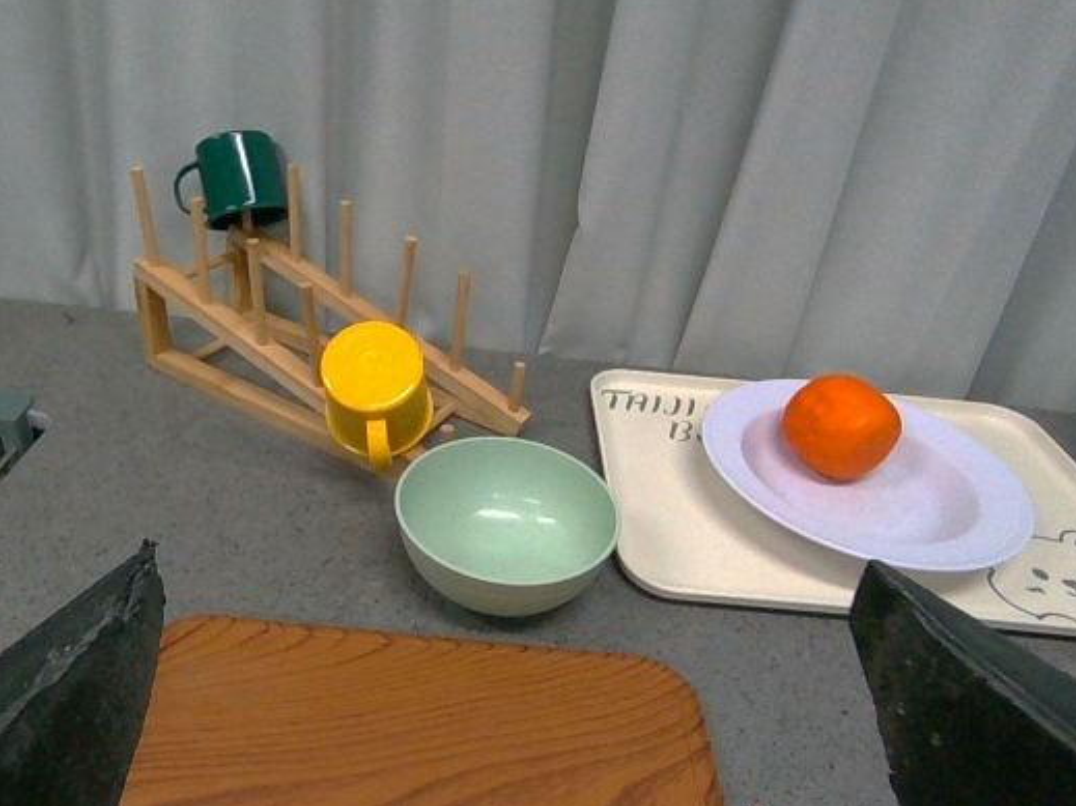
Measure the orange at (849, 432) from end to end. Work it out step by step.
True size ≈ 7.8 cm
Edges: (803, 386), (881, 464)
Size in the image = sqrt((881 - 803)^2 + (464 - 386)^2) = 110 px
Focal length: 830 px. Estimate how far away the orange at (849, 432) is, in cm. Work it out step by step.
Depth = focal length * true size / size in the image = 830 * 7.8 / 110 = 58.9 cm
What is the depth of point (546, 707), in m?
0.434
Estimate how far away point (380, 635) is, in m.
0.470
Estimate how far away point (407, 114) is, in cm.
67.9
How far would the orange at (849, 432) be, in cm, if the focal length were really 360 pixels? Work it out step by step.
Depth = focal length * true size / size in the image = 360 * 7.8 / 110 = 25.5 cm
